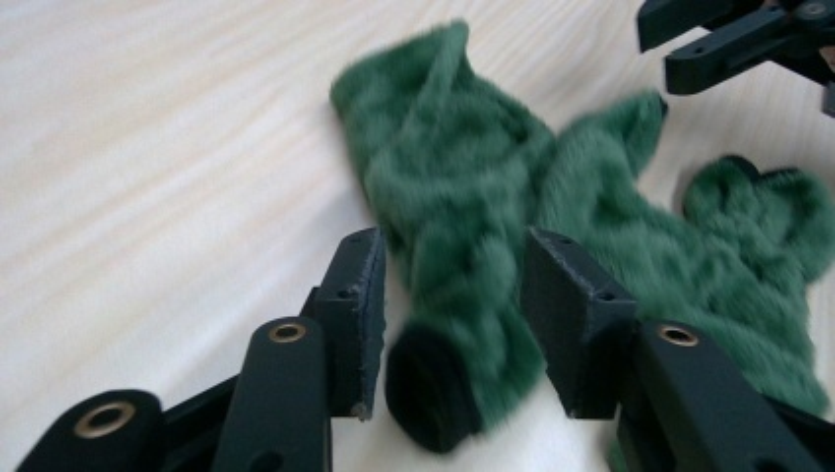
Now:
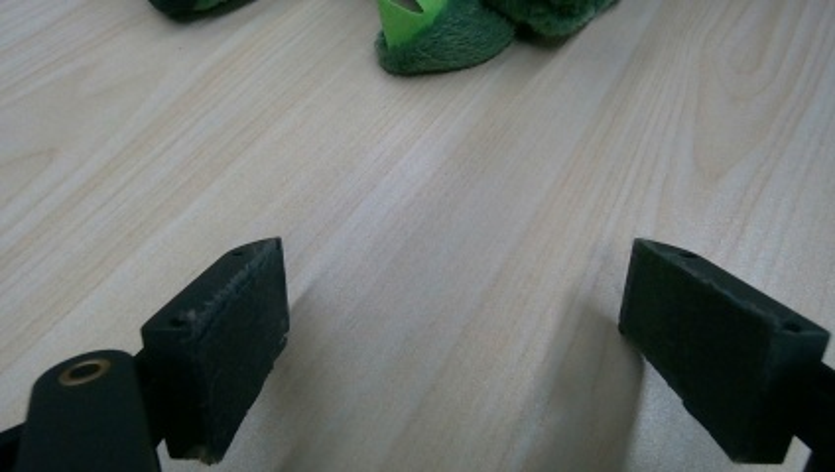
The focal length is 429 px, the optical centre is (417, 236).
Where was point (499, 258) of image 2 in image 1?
out of view
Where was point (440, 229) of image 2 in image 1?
out of view
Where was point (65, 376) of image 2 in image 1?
on the gripper
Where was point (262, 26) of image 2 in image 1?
hidden
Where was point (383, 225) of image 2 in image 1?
out of view
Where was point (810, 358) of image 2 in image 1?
on the gripper
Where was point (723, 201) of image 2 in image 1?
out of view
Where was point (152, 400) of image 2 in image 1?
on the gripper
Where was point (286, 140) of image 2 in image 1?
out of view
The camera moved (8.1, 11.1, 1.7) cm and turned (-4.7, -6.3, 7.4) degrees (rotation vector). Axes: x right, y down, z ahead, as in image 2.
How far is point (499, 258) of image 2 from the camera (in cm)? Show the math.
In image 1: out of view, so can't triangulate
Depth ≈ 11.2 cm
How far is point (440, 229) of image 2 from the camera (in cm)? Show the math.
In image 1: out of view, so can't triangulate
Depth ≈ 11.6 cm
